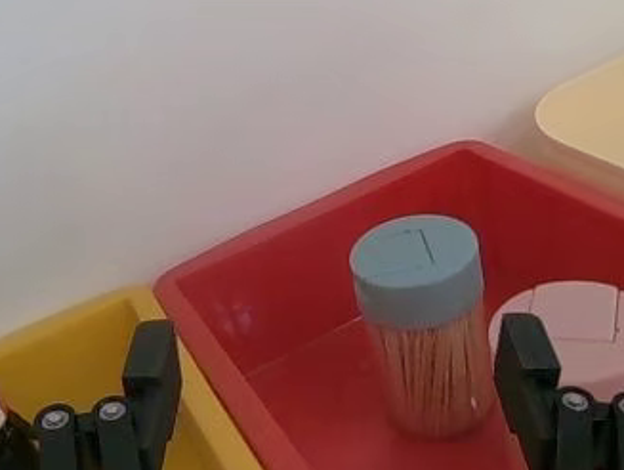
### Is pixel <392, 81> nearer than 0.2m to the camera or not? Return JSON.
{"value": false}

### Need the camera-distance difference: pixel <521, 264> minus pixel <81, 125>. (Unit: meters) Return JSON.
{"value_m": 0.058}

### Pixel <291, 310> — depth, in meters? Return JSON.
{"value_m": 0.365}

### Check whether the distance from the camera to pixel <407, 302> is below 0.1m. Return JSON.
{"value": false}

